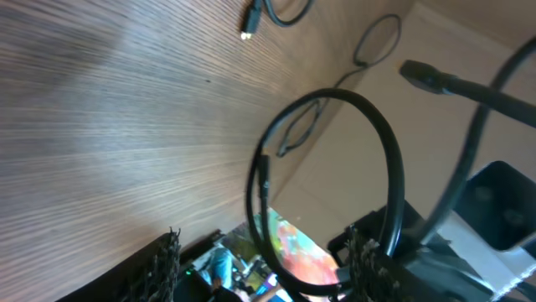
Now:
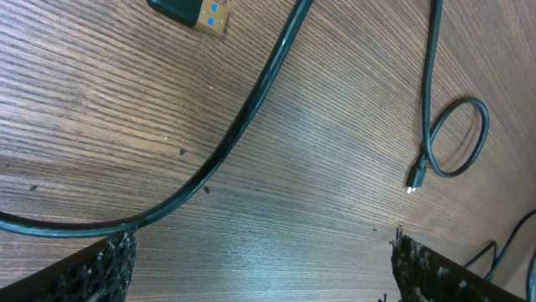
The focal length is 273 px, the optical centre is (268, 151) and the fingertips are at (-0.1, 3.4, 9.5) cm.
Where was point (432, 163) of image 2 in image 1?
[268, 7]
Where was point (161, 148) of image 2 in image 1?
out of view
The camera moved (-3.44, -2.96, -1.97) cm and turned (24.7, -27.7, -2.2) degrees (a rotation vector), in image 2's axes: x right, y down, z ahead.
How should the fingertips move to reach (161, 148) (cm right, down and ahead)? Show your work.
Same point in image 1: out of view, so can't triangulate
Depth ≈ 13.3 cm
Right of the camera = (x - centre x) · depth / focal length = (161 - 268) · 13.3 / 273 = -5.2 cm
Down from the camera = (y - centre y) · depth / focal length = (148 - 151) · 13.3 / 273 = -0.1 cm
From the fingertips = (right, down, depth) - fingertips = (-5.2, -0.1, 13.3) - (-0.1, 3.4, 9.5) = (-5.1, -3.5, 3.8) cm
Between the fingers? no
